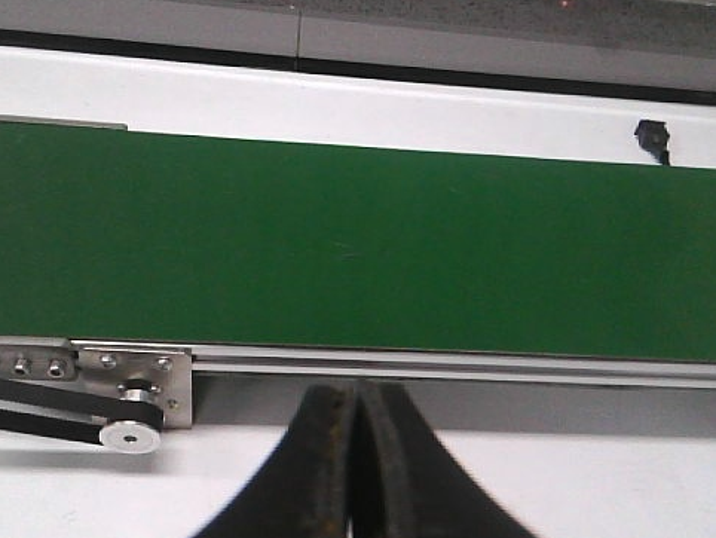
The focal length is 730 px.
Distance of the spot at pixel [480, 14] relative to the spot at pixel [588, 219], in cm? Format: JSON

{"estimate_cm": 22.6}

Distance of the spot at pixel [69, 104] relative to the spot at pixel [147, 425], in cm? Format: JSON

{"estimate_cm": 30.5}

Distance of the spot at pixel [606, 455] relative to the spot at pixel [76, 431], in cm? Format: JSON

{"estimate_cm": 27.2}

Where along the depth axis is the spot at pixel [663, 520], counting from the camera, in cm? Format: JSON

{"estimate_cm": 37.5}

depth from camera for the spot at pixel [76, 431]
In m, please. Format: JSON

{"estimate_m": 0.334}

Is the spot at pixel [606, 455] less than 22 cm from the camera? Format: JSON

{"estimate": false}

